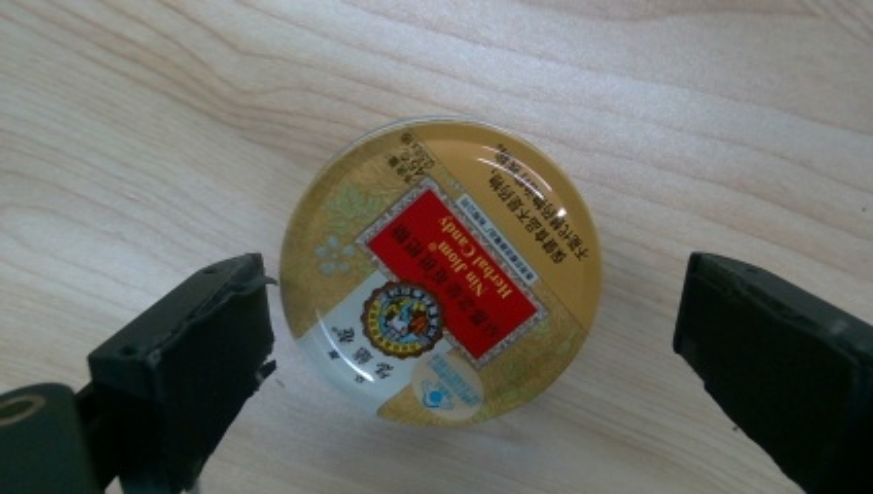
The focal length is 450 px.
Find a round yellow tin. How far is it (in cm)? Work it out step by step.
Position in the image: (441, 272)
Opposite edges: (321, 173), (562, 370)
Size in pixels = √((562 − 321)² + (370 − 173)²) = 311 px
Physical size ≈ 6.9 cm
Distance from the camera = focal length × physical size / size in pixels = 450 × 6.9 / 311 = 10.0 cm
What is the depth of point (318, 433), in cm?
13.0
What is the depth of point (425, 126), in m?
0.088
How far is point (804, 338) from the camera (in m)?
0.063
